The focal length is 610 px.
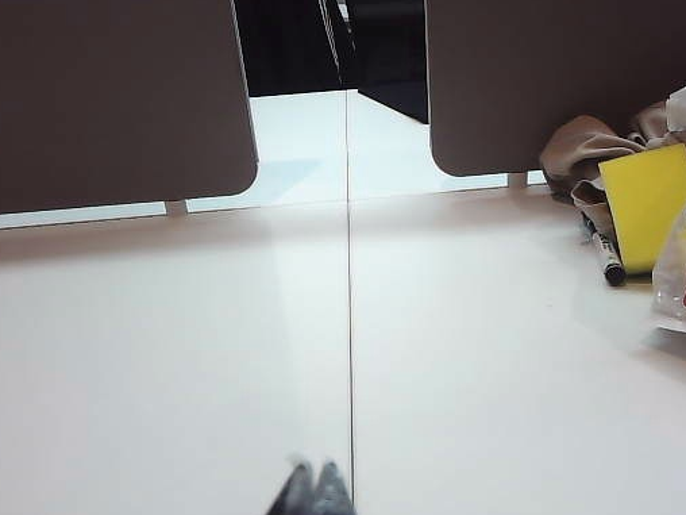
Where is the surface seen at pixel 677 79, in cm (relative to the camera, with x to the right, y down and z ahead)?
(34.7, -18.5, 61.6)

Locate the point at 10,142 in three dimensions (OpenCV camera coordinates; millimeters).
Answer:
(-352, -122, 669)

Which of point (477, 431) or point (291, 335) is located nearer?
point (477, 431)

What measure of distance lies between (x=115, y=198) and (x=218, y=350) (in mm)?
319

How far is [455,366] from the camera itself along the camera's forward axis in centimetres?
41.5

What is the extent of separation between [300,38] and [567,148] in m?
2.072

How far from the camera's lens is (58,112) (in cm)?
65.6

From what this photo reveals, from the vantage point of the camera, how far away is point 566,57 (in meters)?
0.618

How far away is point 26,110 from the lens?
65.3 cm

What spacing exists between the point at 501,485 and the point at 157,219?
1.730 ft

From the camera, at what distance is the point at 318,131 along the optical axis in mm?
1044

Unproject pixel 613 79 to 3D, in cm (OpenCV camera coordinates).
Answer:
(28.3, -18.6, 62.3)

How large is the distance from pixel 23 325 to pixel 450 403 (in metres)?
0.360

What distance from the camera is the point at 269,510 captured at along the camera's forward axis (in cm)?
32.4

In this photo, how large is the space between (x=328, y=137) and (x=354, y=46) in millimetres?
1961

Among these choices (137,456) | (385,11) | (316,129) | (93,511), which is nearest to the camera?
(93,511)

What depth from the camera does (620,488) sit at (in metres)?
0.312

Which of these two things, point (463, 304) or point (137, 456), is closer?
point (137, 456)

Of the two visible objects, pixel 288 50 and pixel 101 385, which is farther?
pixel 288 50

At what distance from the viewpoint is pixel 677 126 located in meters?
0.507

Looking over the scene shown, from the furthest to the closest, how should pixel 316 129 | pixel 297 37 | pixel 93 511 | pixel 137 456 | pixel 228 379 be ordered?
pixel 297 37, pixel 316 129, pixel 228 379, pixel 137 456, pixel 93 511

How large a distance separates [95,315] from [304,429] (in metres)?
0.245

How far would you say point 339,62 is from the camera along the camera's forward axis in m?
2.627
